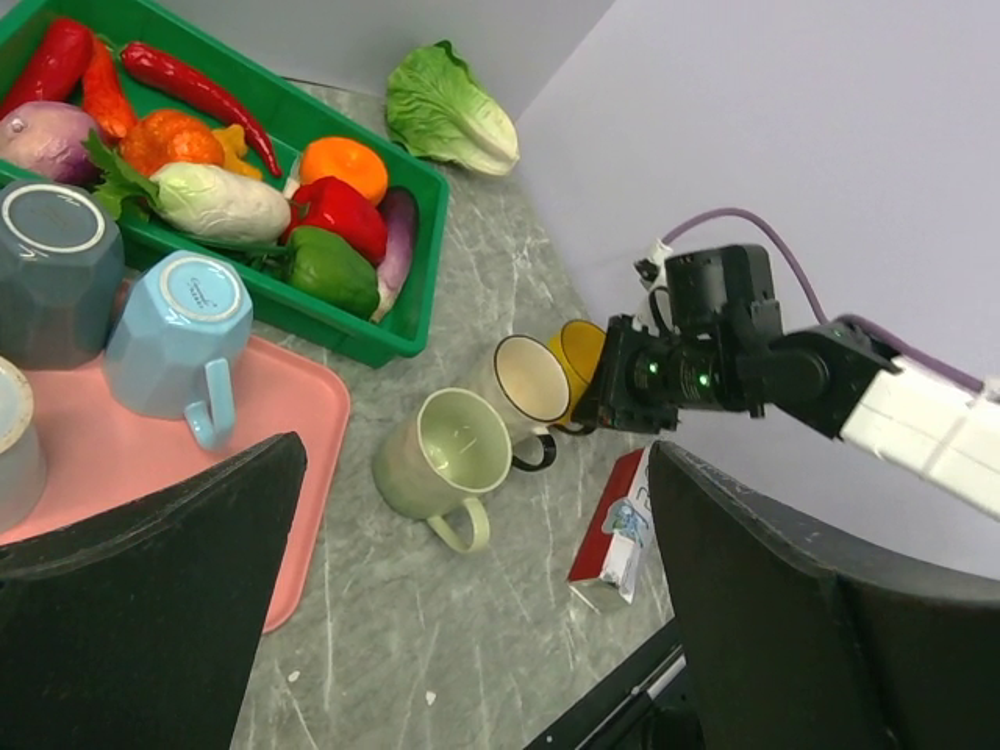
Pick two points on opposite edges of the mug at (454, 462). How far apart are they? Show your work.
Actual size ≈ 11.0 cm
Edges: (417, 519), (491, 407)
Size in the image = √((491 − 417)² + (519 − 407)²) = 134 px
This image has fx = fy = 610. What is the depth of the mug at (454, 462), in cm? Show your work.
Depth = focal length × actual size ÷ size in the image = 610 × 11.0 ÷ 134 = 50.1 cm
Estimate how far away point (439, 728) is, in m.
0.451
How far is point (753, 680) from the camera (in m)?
0.087
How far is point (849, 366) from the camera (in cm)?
37.2
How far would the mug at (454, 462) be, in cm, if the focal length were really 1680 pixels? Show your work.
Depth = focal length × actual size ÷ size in the image = 1680 × 11.0 ÷ 134 = 137.9 cm
